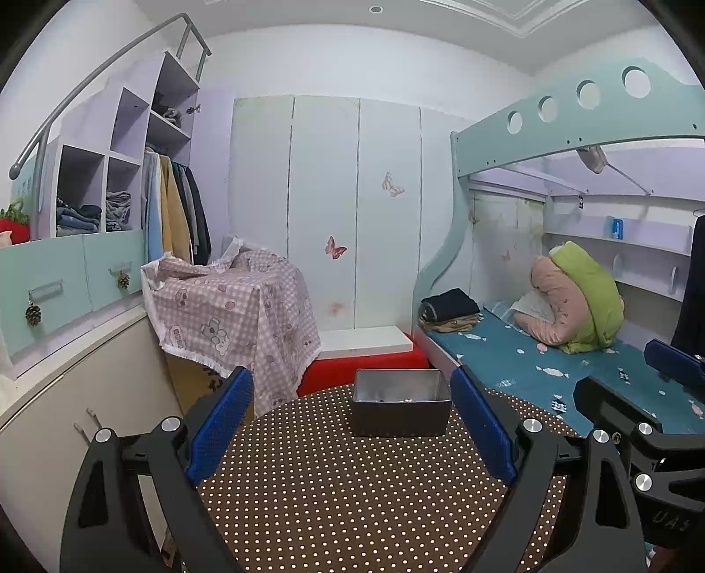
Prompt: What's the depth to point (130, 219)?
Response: 0.82 meters

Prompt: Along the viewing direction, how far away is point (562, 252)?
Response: 1.28 meters

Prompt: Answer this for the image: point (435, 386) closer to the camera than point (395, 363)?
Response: Yep

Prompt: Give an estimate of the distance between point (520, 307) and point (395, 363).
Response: 0.87 meters

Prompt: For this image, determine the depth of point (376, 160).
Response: 1.51 meters

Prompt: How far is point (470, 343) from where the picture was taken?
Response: 1.36 meters

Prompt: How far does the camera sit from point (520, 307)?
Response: 1.48 meters

